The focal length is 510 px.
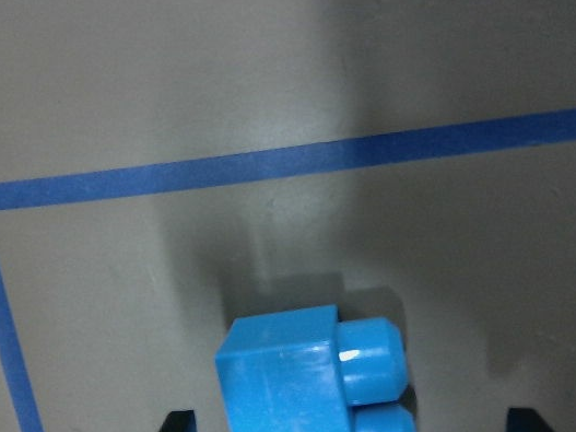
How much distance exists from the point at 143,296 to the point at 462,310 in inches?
4.54

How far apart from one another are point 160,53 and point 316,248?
8.3 cm

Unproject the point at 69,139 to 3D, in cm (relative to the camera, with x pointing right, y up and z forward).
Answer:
(-7.6, 2.6, 18.1)

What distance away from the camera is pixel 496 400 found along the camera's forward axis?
0.585 feet

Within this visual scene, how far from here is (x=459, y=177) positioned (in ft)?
0.542

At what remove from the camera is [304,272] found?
0.179 m

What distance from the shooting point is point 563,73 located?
0.508ft

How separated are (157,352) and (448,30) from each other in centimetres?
15.2

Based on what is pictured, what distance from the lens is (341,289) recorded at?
0.178 metres

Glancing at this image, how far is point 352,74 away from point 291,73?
0.065 ft

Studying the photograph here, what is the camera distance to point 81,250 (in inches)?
7.43

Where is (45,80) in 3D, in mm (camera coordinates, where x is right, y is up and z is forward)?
(-82, 46, 178)

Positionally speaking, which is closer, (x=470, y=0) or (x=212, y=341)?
(x=470, y=0)

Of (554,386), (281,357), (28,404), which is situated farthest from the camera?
(28,404)

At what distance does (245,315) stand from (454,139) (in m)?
0.095

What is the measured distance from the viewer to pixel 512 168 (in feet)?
0.532

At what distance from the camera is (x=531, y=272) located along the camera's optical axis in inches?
6.60

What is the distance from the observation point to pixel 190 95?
17.2 centimetres

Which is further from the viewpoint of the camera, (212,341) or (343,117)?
(212,341)

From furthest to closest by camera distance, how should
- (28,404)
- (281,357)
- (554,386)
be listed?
(28,404), (554,386), (281,357)

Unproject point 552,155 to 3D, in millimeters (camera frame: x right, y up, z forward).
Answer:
(85, 19, 160)

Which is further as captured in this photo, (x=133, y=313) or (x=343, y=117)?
(x=133, y=313)
